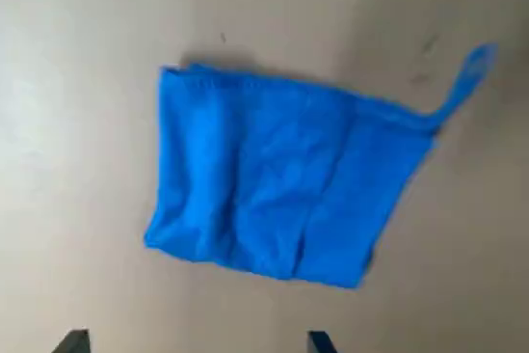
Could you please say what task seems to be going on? The gripper seems to be positioned to pick up or fold a blue cloth.
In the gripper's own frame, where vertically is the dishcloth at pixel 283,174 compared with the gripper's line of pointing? Up by 63 millimetres
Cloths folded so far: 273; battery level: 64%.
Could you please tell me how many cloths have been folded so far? 273 cloths.
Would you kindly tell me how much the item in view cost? Sorry, the photo can't show that.
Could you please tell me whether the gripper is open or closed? It looks open.
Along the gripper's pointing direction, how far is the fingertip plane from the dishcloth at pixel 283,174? 111 millimetres
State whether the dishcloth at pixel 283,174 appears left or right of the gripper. Right
